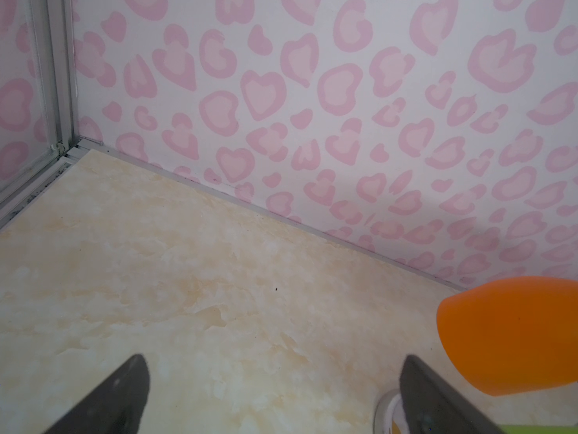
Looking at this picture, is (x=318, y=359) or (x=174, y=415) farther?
(x=318, y=359)

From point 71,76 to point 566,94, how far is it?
768 mm

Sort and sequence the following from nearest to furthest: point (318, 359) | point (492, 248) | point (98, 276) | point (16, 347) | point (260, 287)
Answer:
point (16, 347) < point (98, 276) < point (318, 359) < point (260, 287) < point (492, 248)

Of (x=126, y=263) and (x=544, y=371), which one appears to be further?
(x=126, y=263)

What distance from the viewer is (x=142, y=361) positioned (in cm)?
8.7

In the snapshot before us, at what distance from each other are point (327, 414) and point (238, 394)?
0.118 meters

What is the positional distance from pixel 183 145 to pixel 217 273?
0.237 m

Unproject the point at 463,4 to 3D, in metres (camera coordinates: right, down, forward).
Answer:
(0.228, -0.261, 0.366)

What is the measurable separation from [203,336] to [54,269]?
190 millimetres

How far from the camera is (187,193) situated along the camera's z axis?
46.6 cm

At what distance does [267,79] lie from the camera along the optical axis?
412mm

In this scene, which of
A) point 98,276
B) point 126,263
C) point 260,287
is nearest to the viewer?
point 98,276

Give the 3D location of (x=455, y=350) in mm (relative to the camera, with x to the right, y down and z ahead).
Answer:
(144, 110, 240)

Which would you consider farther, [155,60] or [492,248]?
[492,248]

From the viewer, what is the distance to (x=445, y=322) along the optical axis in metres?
0.254

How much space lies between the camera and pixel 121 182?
1.362ft

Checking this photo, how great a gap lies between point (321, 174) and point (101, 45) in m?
0.403

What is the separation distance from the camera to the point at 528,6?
14.59 inches

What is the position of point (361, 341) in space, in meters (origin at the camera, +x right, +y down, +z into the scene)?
(0.114, 0.187, 0.432)

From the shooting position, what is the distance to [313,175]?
0.518 m

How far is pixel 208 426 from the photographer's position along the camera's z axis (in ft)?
0.877

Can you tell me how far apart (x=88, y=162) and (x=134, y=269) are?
0.676 feet

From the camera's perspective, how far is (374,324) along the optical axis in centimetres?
47.0
